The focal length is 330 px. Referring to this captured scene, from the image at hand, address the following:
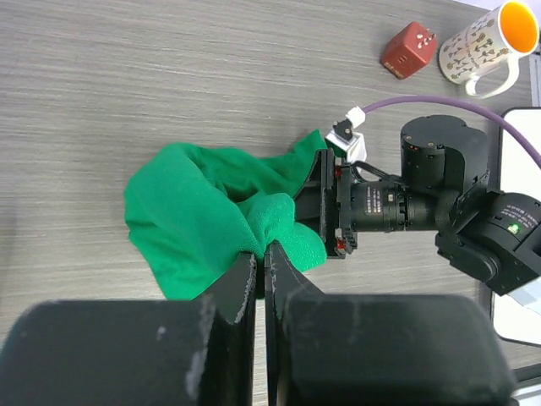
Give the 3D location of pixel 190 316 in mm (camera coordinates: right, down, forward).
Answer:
(-9, 12, 35)

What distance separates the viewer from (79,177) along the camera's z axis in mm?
405

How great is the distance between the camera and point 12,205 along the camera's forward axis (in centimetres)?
38.1

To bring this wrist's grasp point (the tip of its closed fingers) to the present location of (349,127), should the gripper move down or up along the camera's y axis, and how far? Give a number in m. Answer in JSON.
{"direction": "up", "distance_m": 0.112}

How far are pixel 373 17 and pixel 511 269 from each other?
0.473 m

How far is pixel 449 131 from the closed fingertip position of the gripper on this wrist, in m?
0.224

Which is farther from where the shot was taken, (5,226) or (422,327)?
(5,226)

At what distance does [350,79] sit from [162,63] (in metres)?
0.292

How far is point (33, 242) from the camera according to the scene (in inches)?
15.14

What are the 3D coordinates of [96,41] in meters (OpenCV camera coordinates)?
(-0.224, -0.210, 0.422)

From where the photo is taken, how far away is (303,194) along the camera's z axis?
0.365 meters

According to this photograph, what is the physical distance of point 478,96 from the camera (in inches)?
22.85

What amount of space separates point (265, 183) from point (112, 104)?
223 millimetres

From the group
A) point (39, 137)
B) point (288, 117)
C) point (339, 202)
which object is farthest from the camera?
point (288, 117)

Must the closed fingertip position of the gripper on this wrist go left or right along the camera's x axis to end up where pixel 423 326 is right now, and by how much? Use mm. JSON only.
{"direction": "right", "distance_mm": 19}

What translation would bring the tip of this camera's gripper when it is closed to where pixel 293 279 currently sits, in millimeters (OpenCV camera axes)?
(10, 4, -51)

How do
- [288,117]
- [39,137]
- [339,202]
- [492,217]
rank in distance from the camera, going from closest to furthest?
[492,217], [339,202], [39,137], [288,117]

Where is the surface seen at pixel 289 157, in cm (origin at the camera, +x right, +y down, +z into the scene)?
(2.6, -6.6, 46.7)

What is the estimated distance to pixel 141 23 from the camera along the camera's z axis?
1.447ft

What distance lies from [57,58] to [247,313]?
0.469 meters

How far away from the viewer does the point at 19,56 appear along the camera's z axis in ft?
1.290

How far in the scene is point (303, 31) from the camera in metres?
0.517

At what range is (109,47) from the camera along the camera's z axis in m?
0.426

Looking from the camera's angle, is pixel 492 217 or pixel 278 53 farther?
pixel 278 53

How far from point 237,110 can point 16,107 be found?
0.270m

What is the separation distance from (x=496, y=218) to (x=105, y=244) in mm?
421

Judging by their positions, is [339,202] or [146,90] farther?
[146,90]
